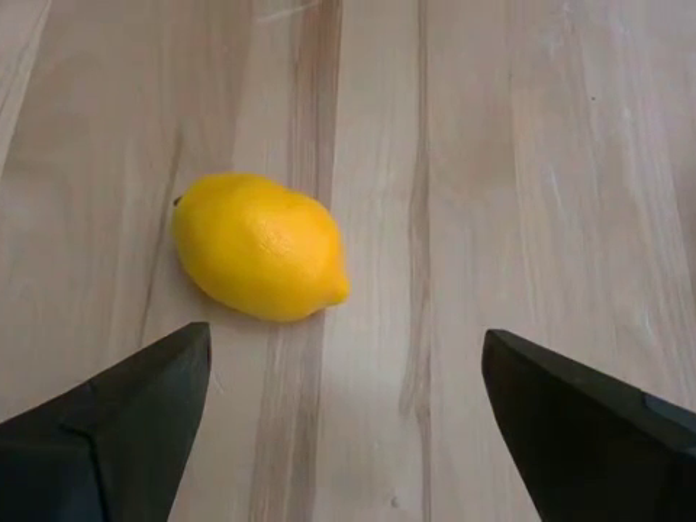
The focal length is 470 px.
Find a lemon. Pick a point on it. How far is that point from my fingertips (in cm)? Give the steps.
Where the fingertips would meet: at (354, 344), depth: about 10.9 cm
Lemon: at (255, 232), depth: about 15.6 cm
Ahead = object depth - fingertip depth = 15.6 - 10.9 = 4.7 cm
Right of the fingertips: about -2.8 cm
Down from the fingertips: about -2.9 cm
Distance = sqrt(ahead^2 + right^2 + down^2) = sqrt(4.7^2 + (-2.8)^2 + (-2.9)^2) = 6.2 cm
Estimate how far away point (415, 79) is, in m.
0.243
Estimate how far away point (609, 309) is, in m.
0.224
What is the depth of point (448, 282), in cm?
21.4
